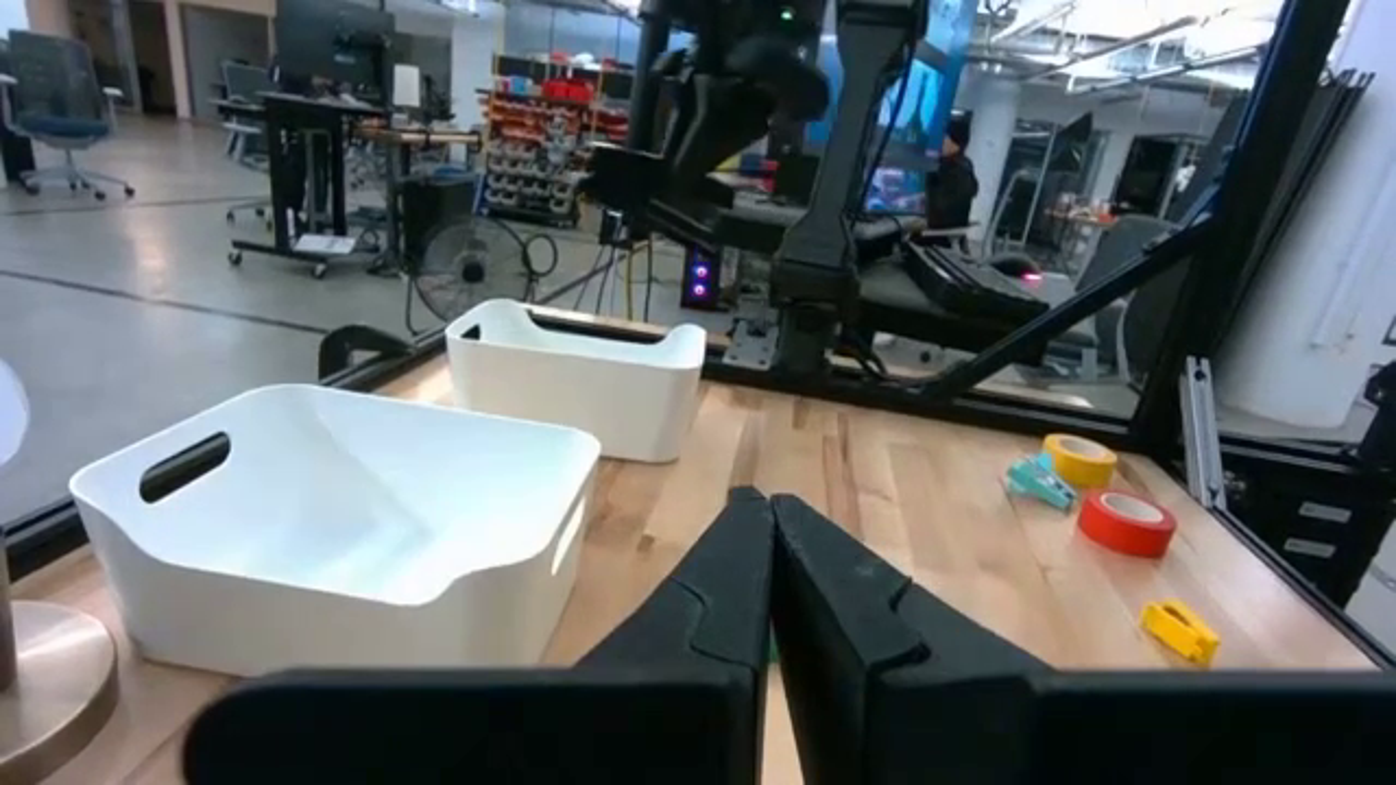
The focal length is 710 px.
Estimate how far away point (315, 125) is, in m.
3.239
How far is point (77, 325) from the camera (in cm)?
248.1
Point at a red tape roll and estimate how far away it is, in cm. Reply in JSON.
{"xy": [1122, 522], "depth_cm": 50.6}
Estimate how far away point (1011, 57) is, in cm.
344.5
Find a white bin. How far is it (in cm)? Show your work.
Position in the image: (614, 389)
Endpoints: (449, 364), (696, 397)
Apparent span = sqrt((696 - 449)**2 + (397 - 364)**2) = 249 px
Real span ~ 18.2 cm
Depth = focal length * real span / apparent span = 710 * 18.2 / 249 = 51.9 cm
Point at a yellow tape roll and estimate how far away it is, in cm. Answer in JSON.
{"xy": [1082, 461], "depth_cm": 59.8}
